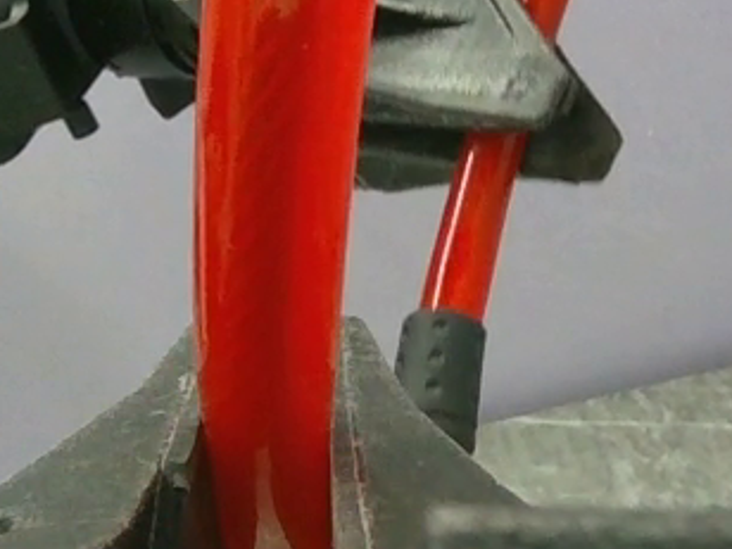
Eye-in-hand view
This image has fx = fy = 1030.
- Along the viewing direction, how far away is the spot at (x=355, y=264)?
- About 792 mm
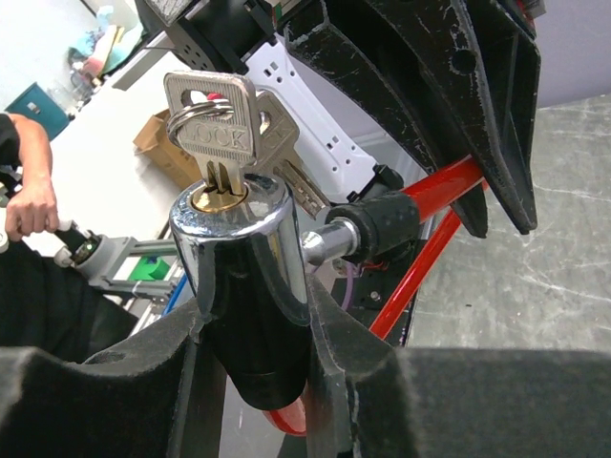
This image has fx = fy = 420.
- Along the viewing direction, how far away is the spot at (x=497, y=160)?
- About 163 mm
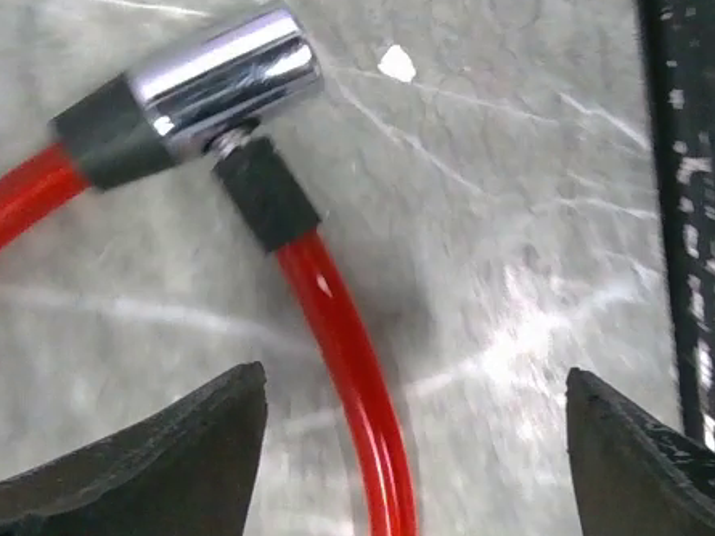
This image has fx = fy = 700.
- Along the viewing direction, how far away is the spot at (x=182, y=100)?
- About 163 mm
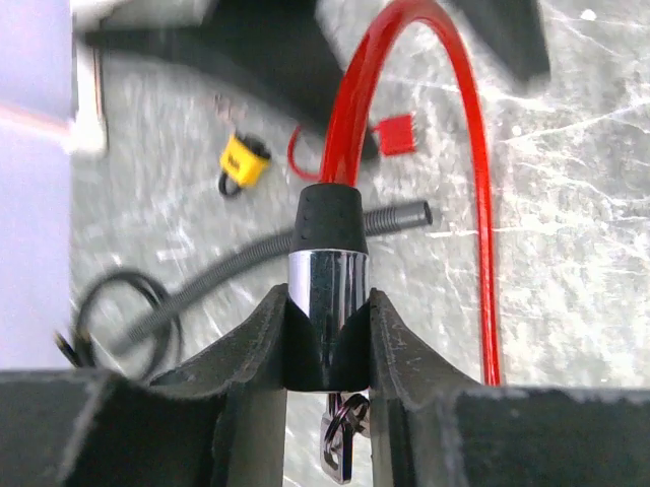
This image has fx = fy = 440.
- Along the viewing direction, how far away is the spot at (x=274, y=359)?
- About 96 mm
